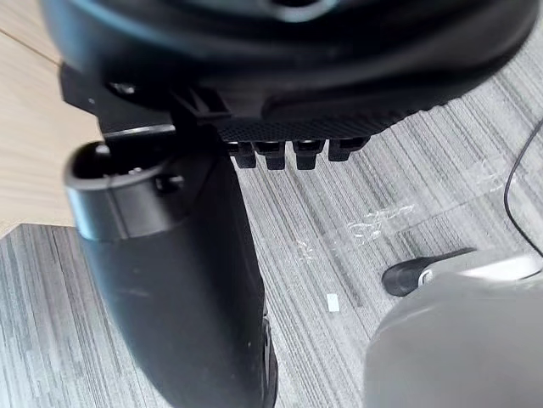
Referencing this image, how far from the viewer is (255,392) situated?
0.075 m

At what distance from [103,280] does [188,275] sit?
0.050ft

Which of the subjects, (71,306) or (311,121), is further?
(71,306)

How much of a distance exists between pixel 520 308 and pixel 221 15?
0.248m

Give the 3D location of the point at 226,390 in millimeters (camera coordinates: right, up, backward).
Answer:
(-13, -47, -66)

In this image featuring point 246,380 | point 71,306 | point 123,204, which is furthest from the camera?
point 71,306

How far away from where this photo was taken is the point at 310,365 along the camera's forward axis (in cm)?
56.6

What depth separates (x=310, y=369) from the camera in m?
0.566

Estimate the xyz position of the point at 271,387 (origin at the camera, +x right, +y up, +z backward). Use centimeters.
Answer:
(-0.2, -6.2, -8.7)

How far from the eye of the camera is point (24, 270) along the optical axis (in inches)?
35.23

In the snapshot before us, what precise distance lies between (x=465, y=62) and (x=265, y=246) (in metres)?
0.592

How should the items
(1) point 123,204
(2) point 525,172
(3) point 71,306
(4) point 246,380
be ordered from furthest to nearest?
1. (3) point 71,306
2. (2) point 525,172
3. (4) point 246,380
4. (1) point 123,204

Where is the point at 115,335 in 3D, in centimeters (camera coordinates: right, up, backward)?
(-46.3, -36.7, -73.1)

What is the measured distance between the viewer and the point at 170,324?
5.2cm

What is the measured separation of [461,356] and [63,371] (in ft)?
3.565

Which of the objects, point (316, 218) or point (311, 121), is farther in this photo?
point (316, 218)

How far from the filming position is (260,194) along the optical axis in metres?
0.641

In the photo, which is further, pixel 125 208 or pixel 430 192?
pixel 430 192

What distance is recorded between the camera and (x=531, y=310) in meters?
0.172

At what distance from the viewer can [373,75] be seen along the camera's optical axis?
46mm

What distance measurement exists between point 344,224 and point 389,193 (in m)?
0.116

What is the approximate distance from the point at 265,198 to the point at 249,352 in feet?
1.872

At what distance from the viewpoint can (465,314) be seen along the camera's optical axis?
0.195 meters
